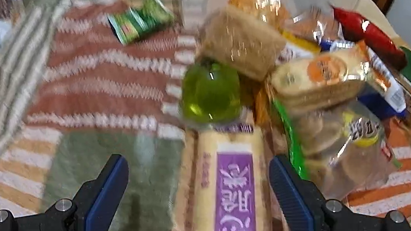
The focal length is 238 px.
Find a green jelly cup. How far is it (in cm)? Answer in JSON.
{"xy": [210, 93], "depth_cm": 17.0}
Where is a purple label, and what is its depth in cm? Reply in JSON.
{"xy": [233, 194], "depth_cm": 12.3}
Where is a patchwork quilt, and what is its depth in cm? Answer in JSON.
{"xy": [91, 93], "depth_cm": 19.3}
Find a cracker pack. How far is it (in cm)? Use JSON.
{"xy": [319, 77], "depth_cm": 15.5}
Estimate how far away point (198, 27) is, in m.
0.272
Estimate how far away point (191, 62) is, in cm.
23.0
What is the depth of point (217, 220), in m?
0.113
